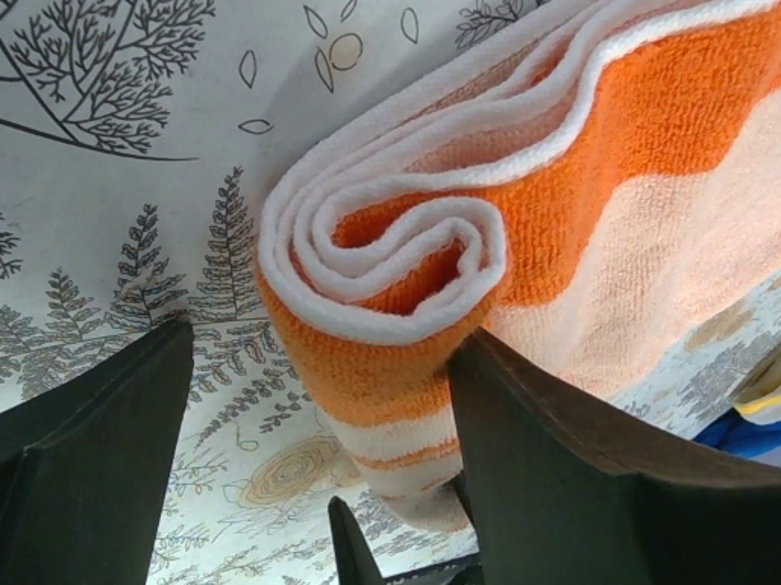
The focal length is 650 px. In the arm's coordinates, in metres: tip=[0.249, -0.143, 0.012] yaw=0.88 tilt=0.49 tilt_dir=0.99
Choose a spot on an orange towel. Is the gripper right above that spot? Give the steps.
Orange towel: at (563, 200)
Going straight down, the gripper lands at: (315, 331)
Gap right in the picture ≈ 0.051 m
Gap up in the picture ≈ 0.029 m
Picture right, in the arm's axes = (cos(yaw), sin(yaw)) = (cos(0.88), sin(0.88)) = (0.637, 0.771)
Picture up, in the arm's axes = (-sin(yaw), cos(yaw)) = (-0.771, 0.637)
Move = gap right × picture right + gap up × picture up = 0.051 × (0.637, 0.771) + 0.029 × (-0.771, 0.637) = (0.010, 0.058) m
New position = tip + move = (0.249, -0.143) + (0.010, 0.058) = (0.259, -0.085) m
Length of the move = √(0.010² + 0.058²) = 0.059 m
Lined up (within 0.02 m)? 0.059 ≥ 0.02, so no
